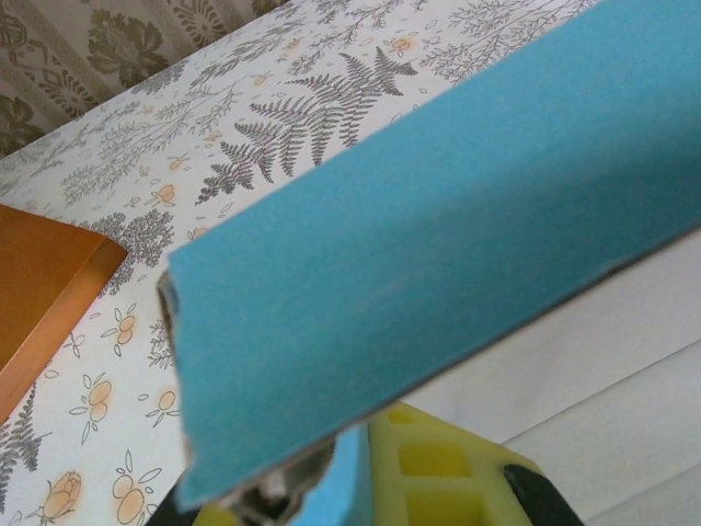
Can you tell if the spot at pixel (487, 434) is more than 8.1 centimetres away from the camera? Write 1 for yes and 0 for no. 1
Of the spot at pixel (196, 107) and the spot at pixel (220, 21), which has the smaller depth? spot at pixel (196, 107)
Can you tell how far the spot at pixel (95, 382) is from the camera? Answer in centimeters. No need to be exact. 21
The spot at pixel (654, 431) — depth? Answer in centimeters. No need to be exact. 13
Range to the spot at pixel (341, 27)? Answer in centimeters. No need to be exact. 32
